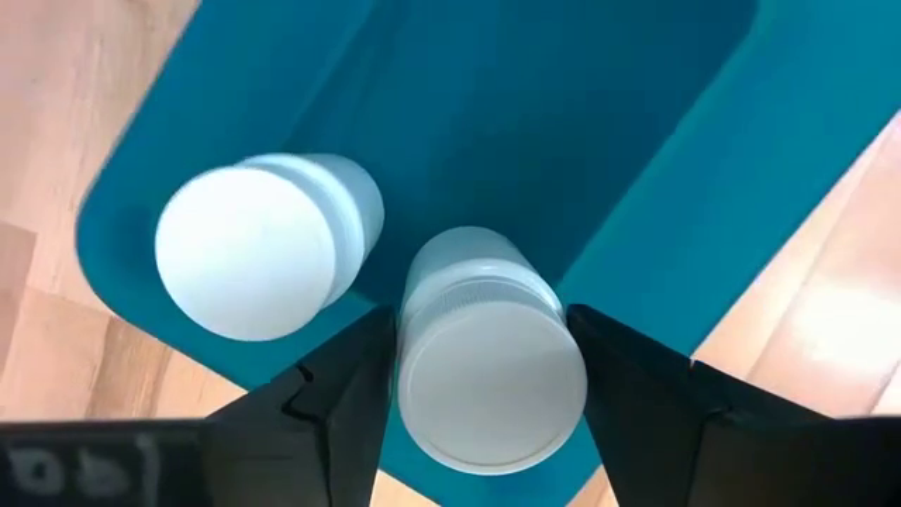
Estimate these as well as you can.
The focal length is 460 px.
wrist cam: the round white cap located at column 245, row 244 above or below the jaws' center line, how far
Report lengths in cm.
Answer: In the eye-in-hand camera, the up/down gap between the gripper's aim and the round white cap located at column 245, row 244 is 2.6 cm up.
The round white cap located at column 245, row 244 sits on which side of the fingers, left or right?
Answer: Horizontally, the round white cap located at column 245, row 244 is offset from the gripper to the left.
camera to the round white cap located at column 245, row 244 distance pls
Report lengths in cm.
Answer: The picture puts the round white cap located at column 245, row 244 at a depth of 8.9 cm.
